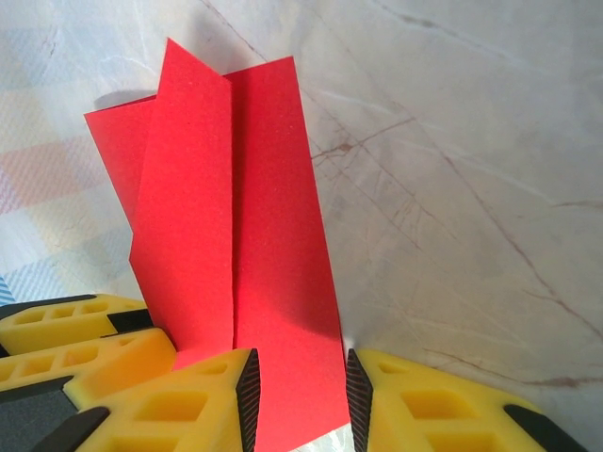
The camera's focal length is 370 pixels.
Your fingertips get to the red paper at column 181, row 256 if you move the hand 39mm left, 12mm up and 34mm forward.
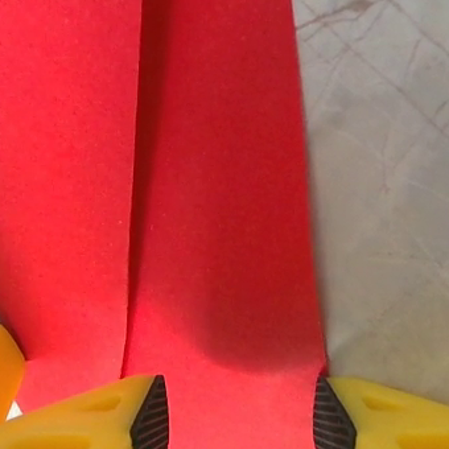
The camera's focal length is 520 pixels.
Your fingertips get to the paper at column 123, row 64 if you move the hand 19mm left, 56mm up and 16mm forward.
